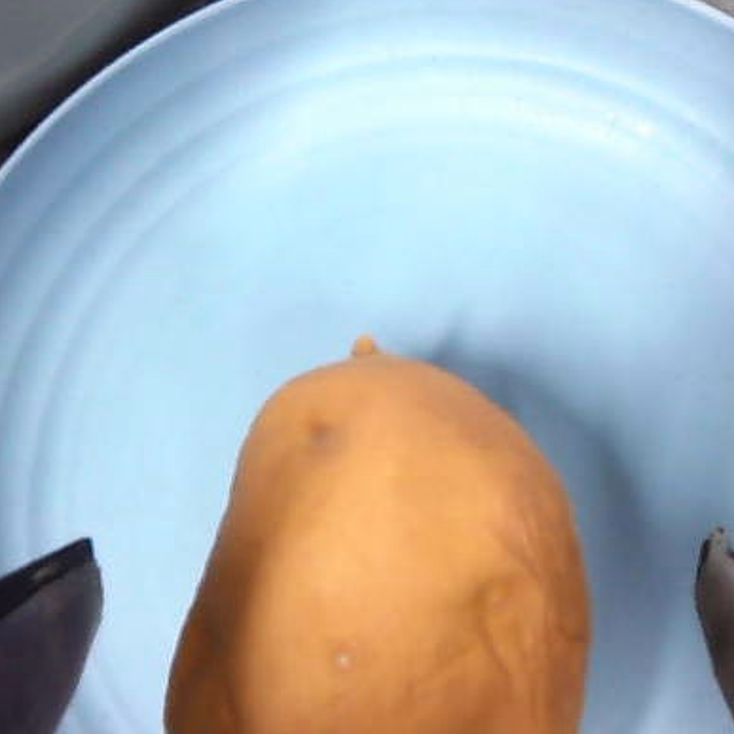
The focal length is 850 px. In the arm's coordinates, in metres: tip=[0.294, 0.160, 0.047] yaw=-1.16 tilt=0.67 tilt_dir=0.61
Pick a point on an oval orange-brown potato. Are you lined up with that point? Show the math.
Oval orange-brown potato: pixel (387, 573)
Spot straight below the gripper: (401, 562)
Gap right in the image ≈ 0.002 m
Gap up in the image ≈ -0.003 m
Image right, in the arm's axes = (cos(yaw), sin(yaw)) = (cos(-1.16), sin(-1.16)) = (0.399, -0.917)
Image up, in the arm's axes = (-sin(yaw), cos(yaw)) = (0.917, 0.399)
Move = gap right × image right + gap up × image up = 0.002 × (0.399, -0.917) + (-0.003) × (0.917, 0.399) = (-0.002, -0.003) m
Target = tip + move = (0.294, 0.160) + (-0.002, -0.003) = (0.292, 0.157) m
Distance to move = √((-0.002)² + (-0.003)²) = 0.004 m
Lined up (within 0.02 m)? 0.004 < 0.02, so yes
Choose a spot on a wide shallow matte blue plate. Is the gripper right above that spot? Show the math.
Wide shallow matte blue plate: pixel (406, 173)
Spot straight below the gripper: (401, 562)
Gap right in the image ≈ -0.003 m
Gap up in the image ≈ 0.085 m
Image right, in the arm's axes = (cos(yaw), sin(yaw)) = (cos(-1.16), sin(-1.16)) = (0.399, -0.917)
Image up, in the arm's axes = (-sin(yaw), cos(yaw)) = (0.917, 0.399)
Move = gap right × image right + gap up × image up = -0.003 × (0.399, -0.917) + 0.085 × (0.917, 0.399) = (0.077, 0.037) m
Target = tip + move = (0.294, 0.160) + (0.077, 0.037) = (0.371, 0.197) m
Distance to move = √(0.077² + 0.037²) = 0.085 m
Lined up (within 0.02 m)? 0.085 ≥ 0.02, so no
